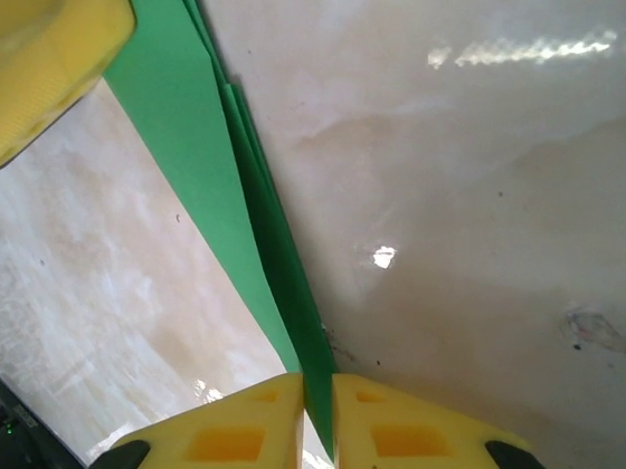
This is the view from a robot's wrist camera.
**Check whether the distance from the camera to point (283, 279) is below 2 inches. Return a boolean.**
false

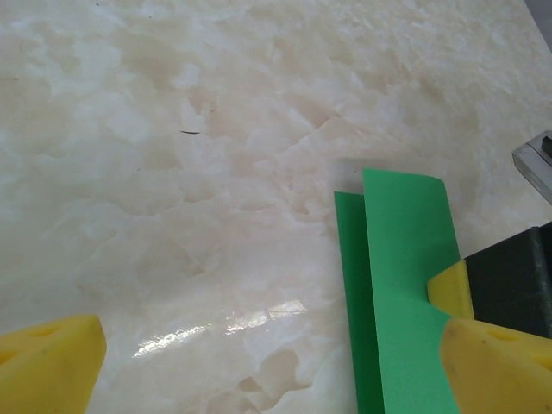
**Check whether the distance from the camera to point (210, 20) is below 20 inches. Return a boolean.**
true

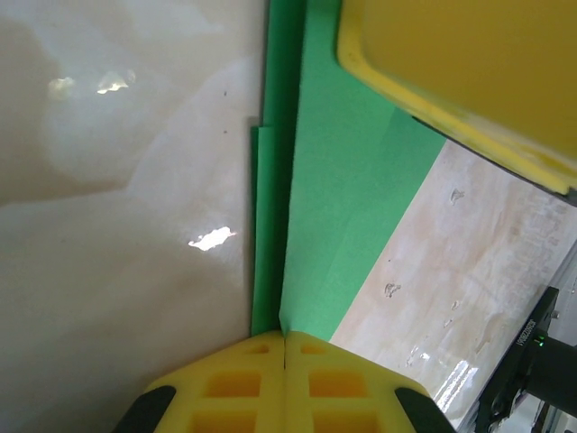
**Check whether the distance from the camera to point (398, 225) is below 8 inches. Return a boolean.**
true

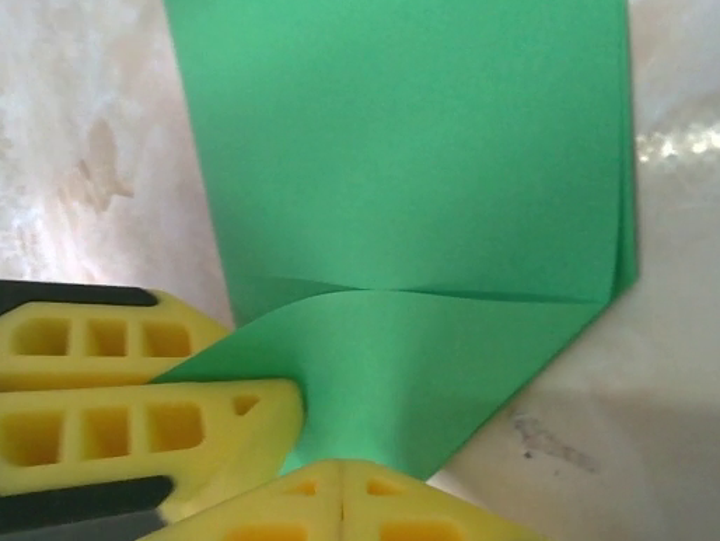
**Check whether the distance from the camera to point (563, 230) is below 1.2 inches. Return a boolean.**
false

